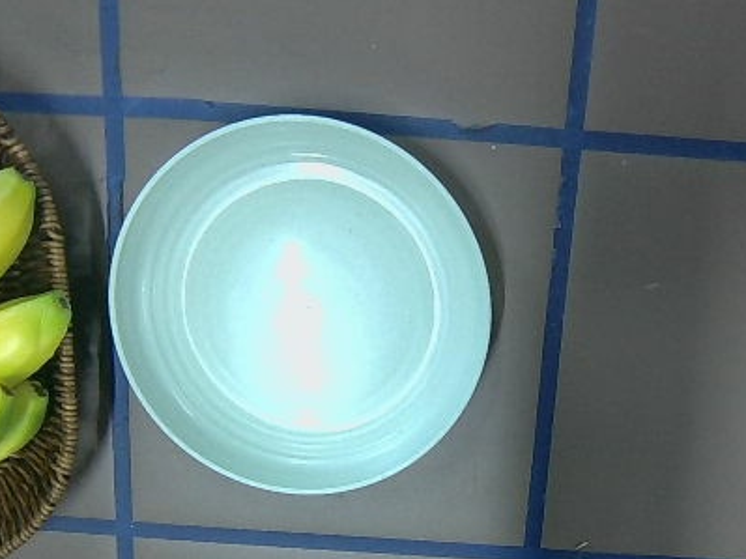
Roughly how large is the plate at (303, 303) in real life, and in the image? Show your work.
Real span ≈ 19.7 cm
Edges: (109, 304), (490, 304)
Span in the image = 490 - 109 = 381 px
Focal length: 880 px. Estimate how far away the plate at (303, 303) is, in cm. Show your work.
Depth = focal length · real span / span in the image = 880 · 19.7 / 381 = 45.5 cm
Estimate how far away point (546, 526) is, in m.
0.51
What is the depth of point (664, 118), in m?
0.45
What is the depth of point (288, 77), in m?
0.45
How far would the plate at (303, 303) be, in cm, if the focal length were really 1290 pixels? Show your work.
Depth = focal length · real span / span in the image = 1290 · 19.7 / 381 = 66.7 cm
